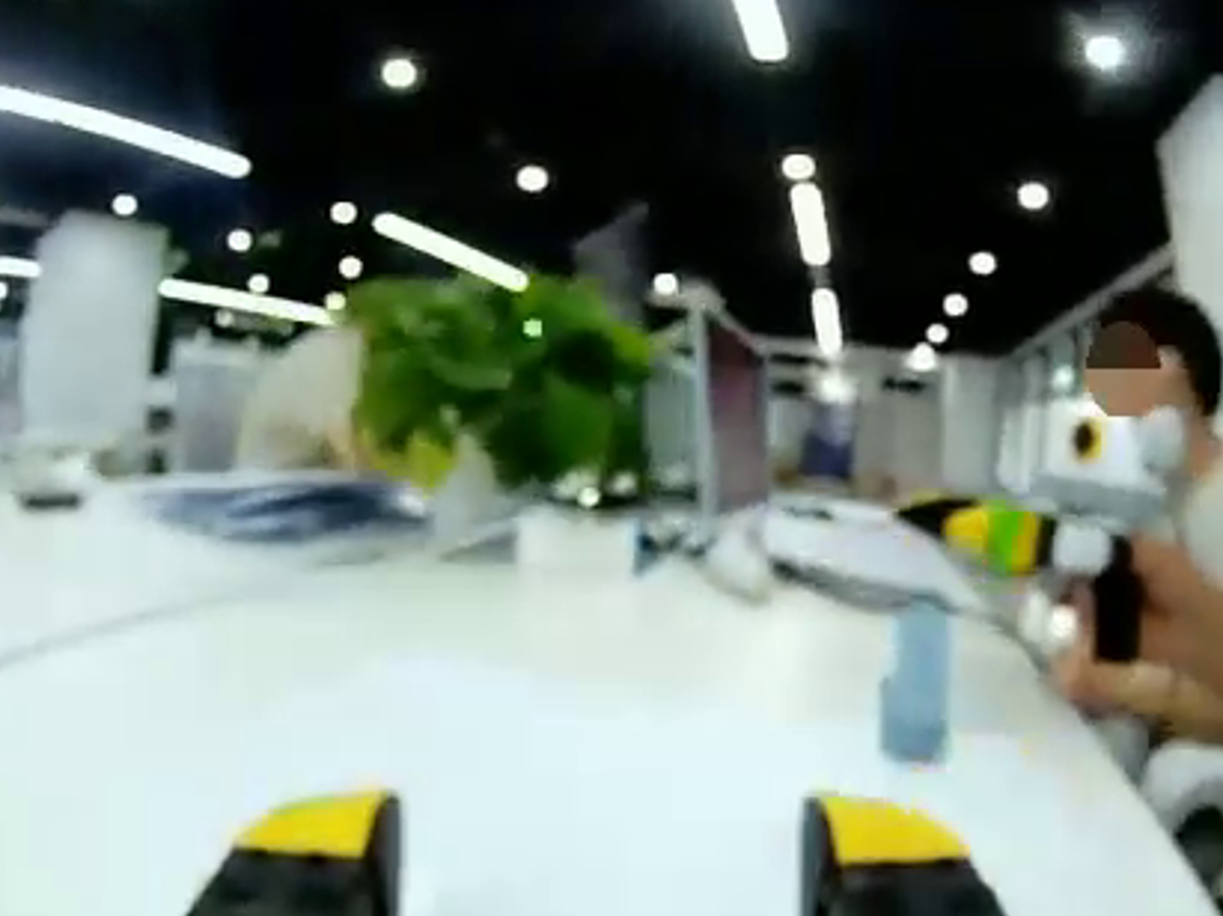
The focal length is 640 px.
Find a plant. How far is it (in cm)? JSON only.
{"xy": [537, 376], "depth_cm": 50.5}
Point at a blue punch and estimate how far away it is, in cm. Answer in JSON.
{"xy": [917, 673], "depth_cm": 22.8}
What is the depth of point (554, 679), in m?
0.29
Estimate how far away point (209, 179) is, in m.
3.63
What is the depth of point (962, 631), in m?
0.42
